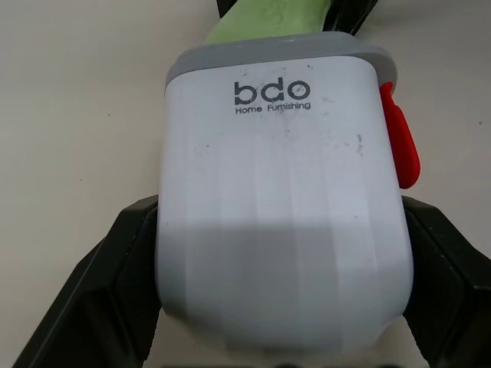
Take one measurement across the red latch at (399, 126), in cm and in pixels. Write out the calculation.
Physical size ≈ 3.3 cm
Edge pixels: (390, 82), (412, 186)
Size in pixels = sqrt((412 - 390)^2 + (186 - 82)^2) = 106 px
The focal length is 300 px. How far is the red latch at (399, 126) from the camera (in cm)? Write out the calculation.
Distance from the camera = focal length * physical size / size in pixels = 300 * 3.3 / 106 = 9.3 cm
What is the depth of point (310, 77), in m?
0.078
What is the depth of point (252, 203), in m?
0.067
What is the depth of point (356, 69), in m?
0.079
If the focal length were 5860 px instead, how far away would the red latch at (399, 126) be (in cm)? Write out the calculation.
Distance from the camera = focal length * physical size / size in pixels = 5860 * 3.3 / 106 = 182.4 cm
